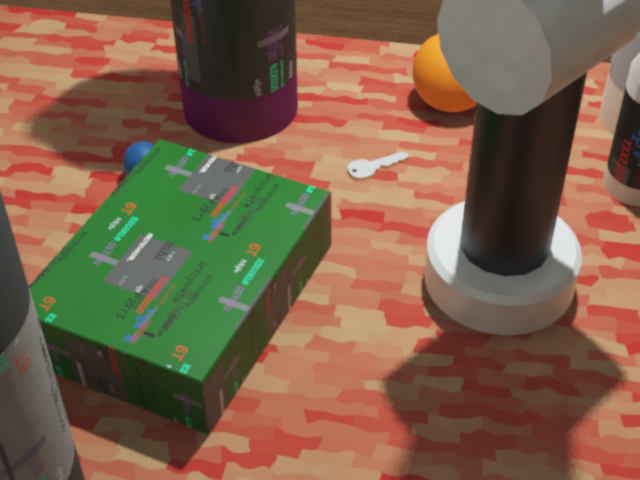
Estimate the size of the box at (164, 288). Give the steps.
Physical size ≈ 17.4 cm
Edges: (99, 391), (244, 165)
Apparent size = sqrt((244 - 99)^2 + (391 - 165)^2) = 269 px
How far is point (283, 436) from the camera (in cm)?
60.2
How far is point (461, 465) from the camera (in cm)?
58.7
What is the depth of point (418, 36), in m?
2.319
